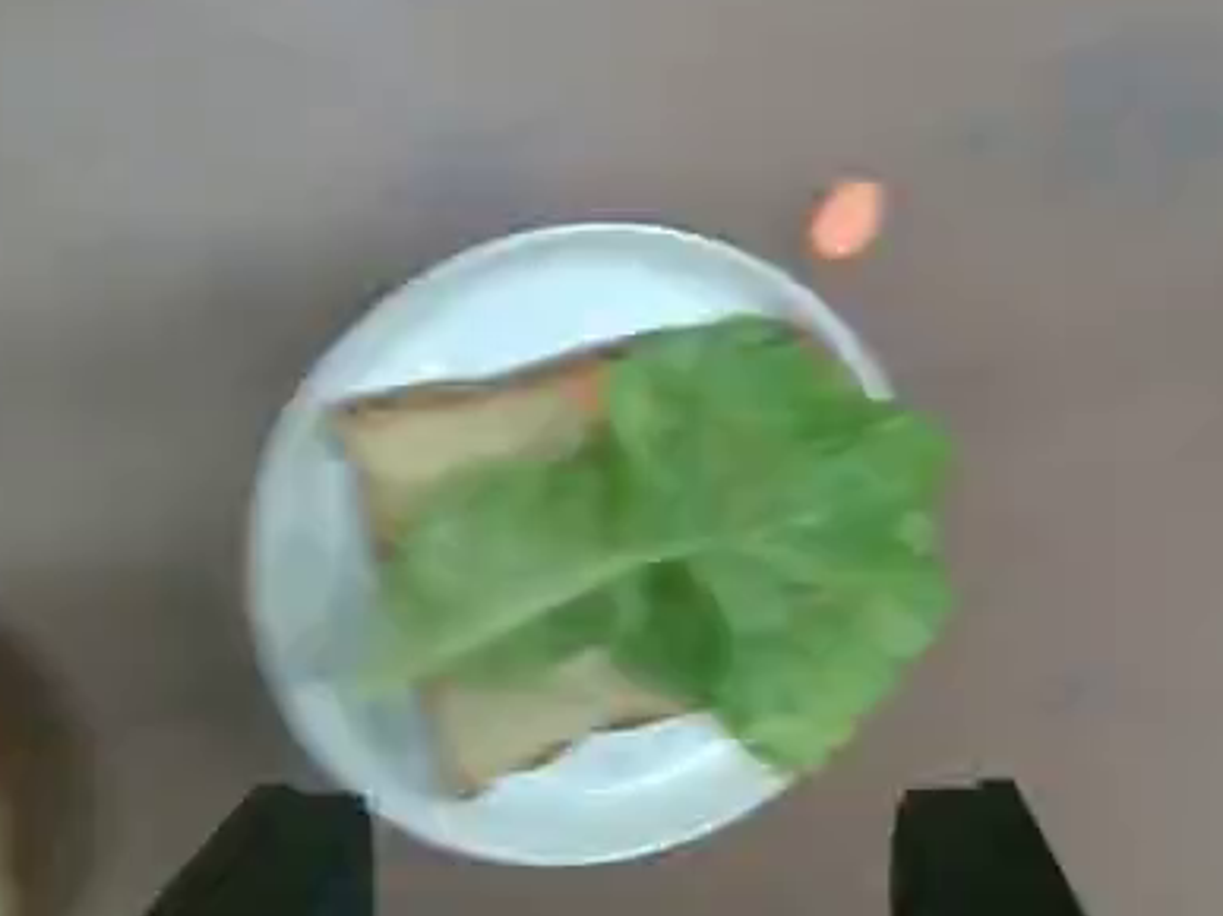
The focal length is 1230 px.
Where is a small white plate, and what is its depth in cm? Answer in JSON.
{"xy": [317, 604], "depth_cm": 32.3}
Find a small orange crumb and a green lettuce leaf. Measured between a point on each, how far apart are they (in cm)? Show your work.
Small orange crumb: at (845, 216), depth ≈ 36.0 cm
Green lettuce leaf: at (684, 516), depth ≈ 32.0 cm
Difference across the image ≈ 9.7 cm
Depth difference = 36.0 - 32.0 = 4.0 cm
Distance = √(difference across the image² + depth difference²) = √(9.7² + 4.0²) = 10.5 cm
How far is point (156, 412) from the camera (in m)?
0.32
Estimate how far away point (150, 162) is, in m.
0.31
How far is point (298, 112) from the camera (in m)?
0.32
